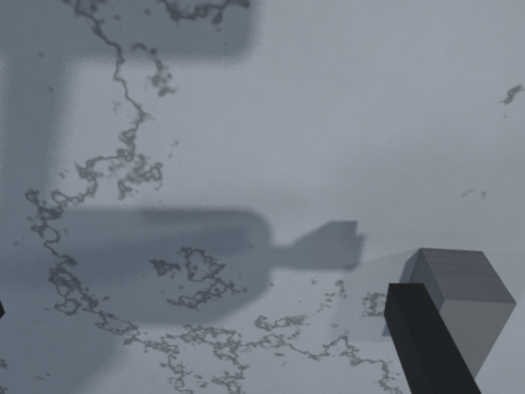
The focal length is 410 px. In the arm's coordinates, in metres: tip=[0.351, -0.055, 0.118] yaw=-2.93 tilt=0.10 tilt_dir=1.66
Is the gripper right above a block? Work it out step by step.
Block: pixel (466, 299)
Spot straight below the gripper: (212, 208)
Gap right in the picture ~ 0.086 m
Gap up in the picture ~ -0.018 m
Picture right, in the arm's axes = (cos(yaw), sin(yaw)) = (cos(-2.93), sin(-2.93)) = (-0.978, -0.210)
Picture up, in the arm's axes = (-sin(yaw), cos(yaw)) = (0.210, -0.978)
Move = gap right * picture right + gap up * picture up = 0.086 * (-0.978, -0.210) + (-0.018) * (0.210, -0.978) = (-0.088, 0.000) m
New position = tip + move = (0.351, -0.055) + (-0.088, 0.000) = (0.263, -0.055) m
Length of the move = sqrt((-0.088)**2 + 0.000**2) = 0.088 m
Lined up (within 0.02 m)? 0.088 >= 0.02, so no
